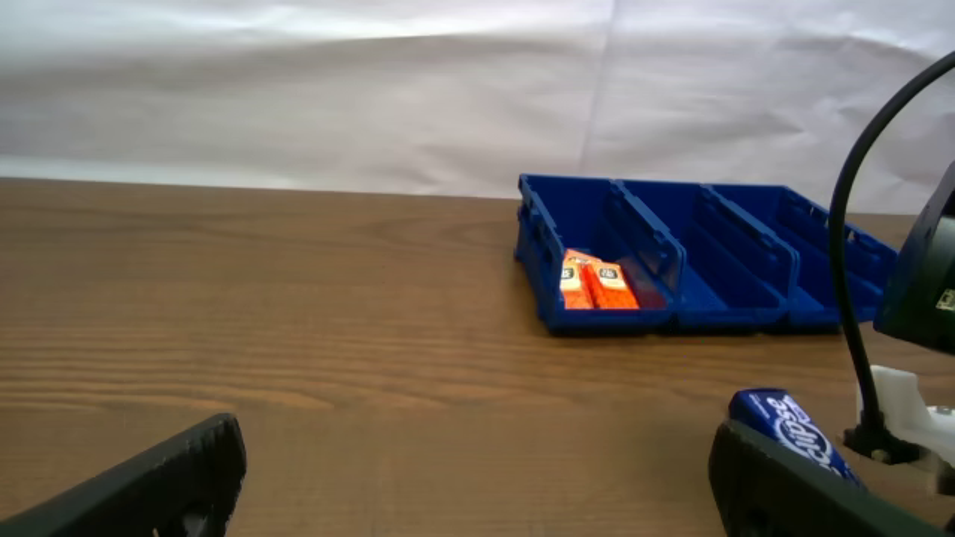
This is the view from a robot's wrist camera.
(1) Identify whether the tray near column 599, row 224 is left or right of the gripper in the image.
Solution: right
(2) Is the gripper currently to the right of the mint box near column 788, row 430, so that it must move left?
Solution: no
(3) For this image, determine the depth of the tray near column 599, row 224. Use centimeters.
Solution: approximately 49.4 centimeters
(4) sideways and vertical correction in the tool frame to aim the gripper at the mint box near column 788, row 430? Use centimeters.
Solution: 18.7 centimeters right, 14.5 centimeters down
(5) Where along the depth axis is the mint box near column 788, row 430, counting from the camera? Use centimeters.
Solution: approximately 29.5 centimeters
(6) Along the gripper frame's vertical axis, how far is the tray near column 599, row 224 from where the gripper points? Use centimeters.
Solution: 10.6 centimeters down
